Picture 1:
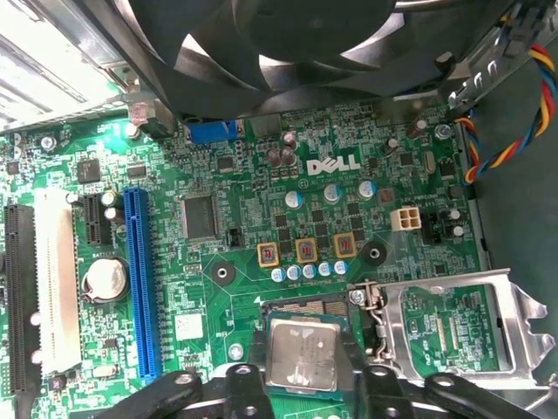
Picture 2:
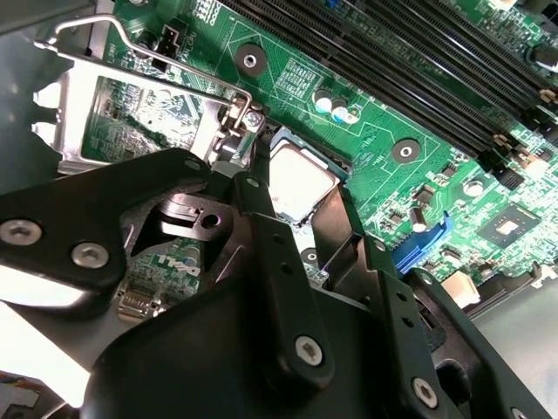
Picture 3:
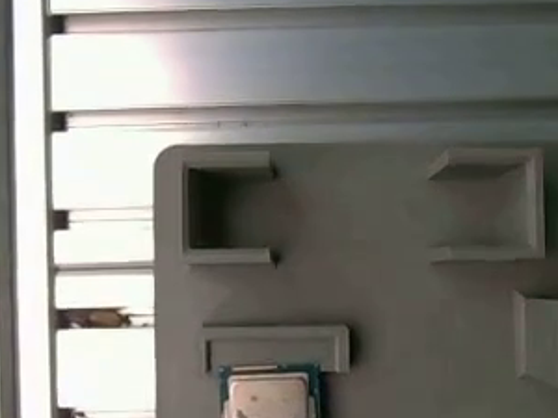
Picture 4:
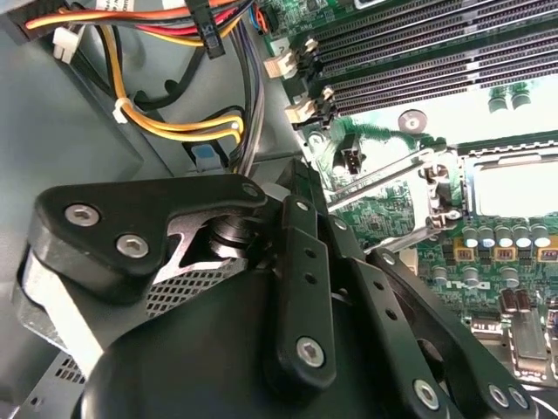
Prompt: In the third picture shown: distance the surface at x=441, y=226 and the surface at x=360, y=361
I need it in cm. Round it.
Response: 6

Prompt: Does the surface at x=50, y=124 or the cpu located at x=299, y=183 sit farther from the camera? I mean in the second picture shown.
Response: cpu located at x=299, y=183

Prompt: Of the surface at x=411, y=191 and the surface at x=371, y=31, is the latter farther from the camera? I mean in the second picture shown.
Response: No

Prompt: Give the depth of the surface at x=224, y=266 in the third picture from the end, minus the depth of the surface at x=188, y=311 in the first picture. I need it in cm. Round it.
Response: -7

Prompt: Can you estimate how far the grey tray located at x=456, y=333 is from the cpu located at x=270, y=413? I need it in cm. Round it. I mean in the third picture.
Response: 8

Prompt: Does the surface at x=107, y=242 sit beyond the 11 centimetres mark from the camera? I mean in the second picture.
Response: No

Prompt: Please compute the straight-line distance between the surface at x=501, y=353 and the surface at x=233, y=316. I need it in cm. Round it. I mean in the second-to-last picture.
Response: 11

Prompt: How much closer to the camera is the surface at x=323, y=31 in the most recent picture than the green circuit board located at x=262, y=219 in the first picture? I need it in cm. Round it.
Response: 5

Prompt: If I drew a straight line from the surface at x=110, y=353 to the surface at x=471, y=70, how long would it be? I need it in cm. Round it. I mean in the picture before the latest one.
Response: 19

